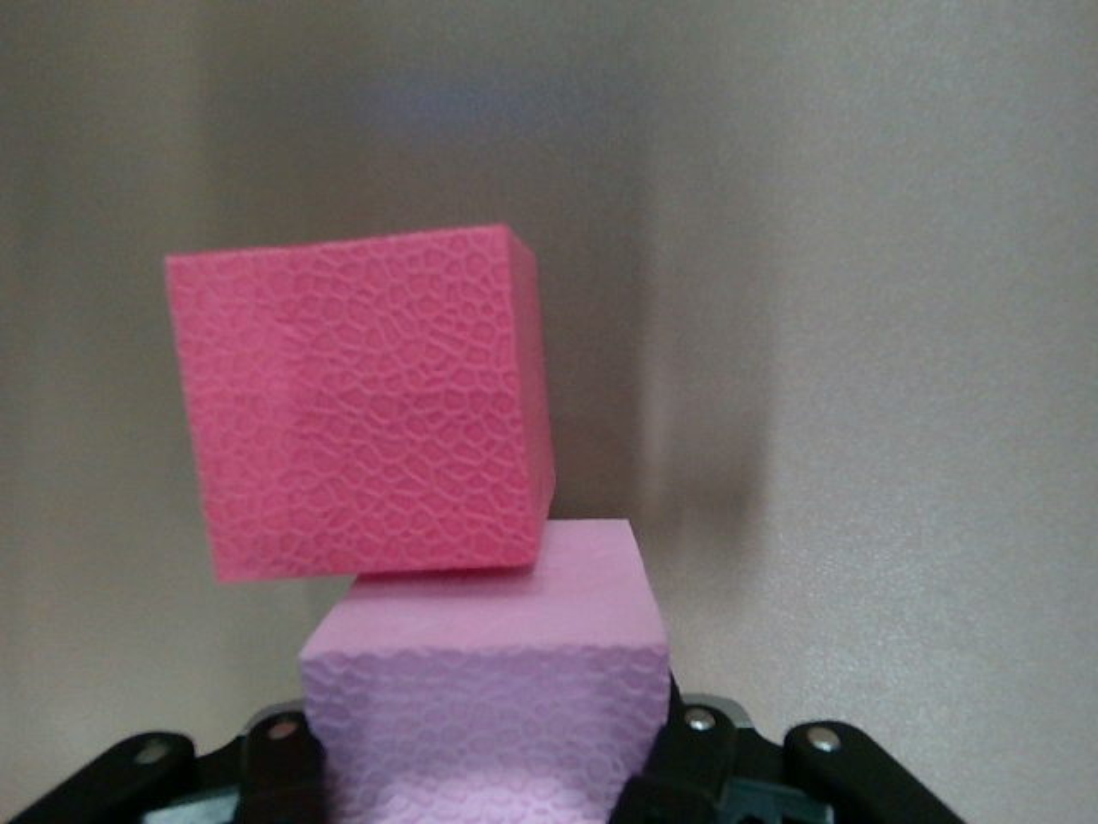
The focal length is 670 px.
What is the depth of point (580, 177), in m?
0.167
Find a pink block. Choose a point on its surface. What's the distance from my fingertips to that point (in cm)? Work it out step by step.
Where the fingertips would meet: pixel (509, 656), depth: about 16.4 cm
Pink block: pixel (364, 376), depth: about 11.4 cm
Ahead = object depth - fingertip depth = 11.4 - 16.4 = -5.0 cm
Right of the fingertips: about -2.1 cm
Down from the fingertips: about -6.6 cm
Straight-line distance = sqrt(ahead^2 + right^2 + down^2) = sqrt((-5.0)^2 + (-2.1)^2 + (-6.6)^2) = 8.5 cm
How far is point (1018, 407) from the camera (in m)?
0.152
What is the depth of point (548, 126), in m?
0.168
